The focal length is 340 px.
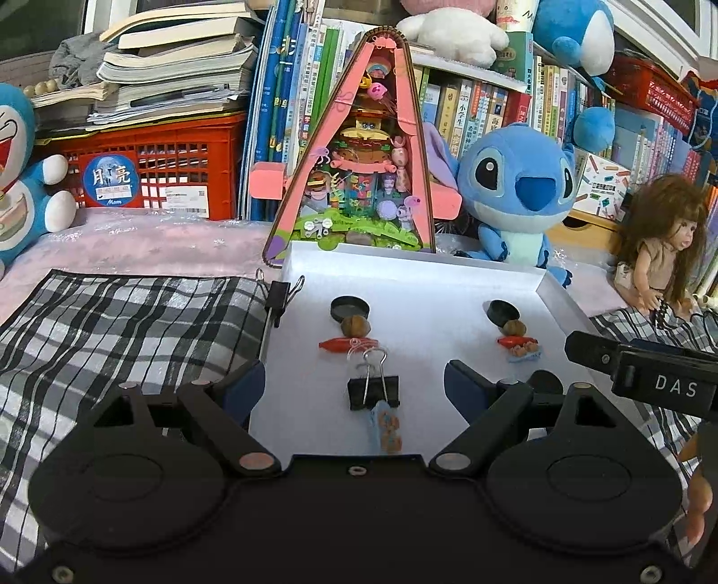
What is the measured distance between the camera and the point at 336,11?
0.510 m

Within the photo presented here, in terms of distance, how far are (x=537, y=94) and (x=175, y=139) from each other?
1.699ft

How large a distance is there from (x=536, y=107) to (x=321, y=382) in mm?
499

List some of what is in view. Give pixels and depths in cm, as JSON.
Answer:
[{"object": "blue plush", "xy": [520, 192], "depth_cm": 31.2}, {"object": "red crate", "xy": [152, 166], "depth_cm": 35.7}, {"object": "pink triangular model house", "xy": [360, 179], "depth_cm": 32.1}, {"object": "white tray", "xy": [404, 258], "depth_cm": 34.0}]

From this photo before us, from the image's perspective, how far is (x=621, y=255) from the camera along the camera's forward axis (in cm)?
44.8

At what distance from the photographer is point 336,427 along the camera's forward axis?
0.199m

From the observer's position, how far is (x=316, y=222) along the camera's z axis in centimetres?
33.0

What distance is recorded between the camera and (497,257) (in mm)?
365

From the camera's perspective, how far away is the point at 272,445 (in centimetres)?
18.0

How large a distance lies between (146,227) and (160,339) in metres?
0.203

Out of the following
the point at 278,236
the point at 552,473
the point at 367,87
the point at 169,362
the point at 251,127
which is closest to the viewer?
the point at 552,473

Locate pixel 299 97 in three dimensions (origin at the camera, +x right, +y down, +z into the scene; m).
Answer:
(-0.067, -0.218, 0.349)

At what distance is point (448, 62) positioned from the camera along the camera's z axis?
34.5 cm

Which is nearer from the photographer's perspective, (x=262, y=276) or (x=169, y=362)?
(x=169, y=362)

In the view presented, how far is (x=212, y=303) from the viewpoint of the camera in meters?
0.270

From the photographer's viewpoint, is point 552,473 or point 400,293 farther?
point 400,293

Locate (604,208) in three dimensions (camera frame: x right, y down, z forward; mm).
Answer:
(423, -127, 447)

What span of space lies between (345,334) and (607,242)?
0.507 m
